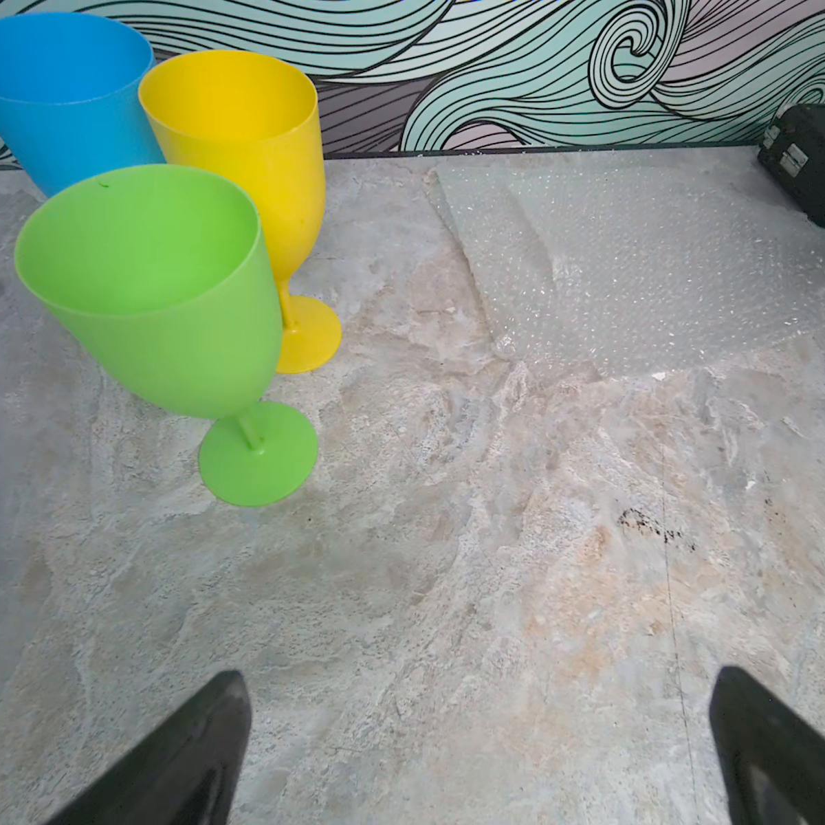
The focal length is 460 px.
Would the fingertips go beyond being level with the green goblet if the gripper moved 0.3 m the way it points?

Yes.

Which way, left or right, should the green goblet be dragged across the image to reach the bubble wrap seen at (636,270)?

right

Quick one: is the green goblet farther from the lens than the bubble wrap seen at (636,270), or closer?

closer

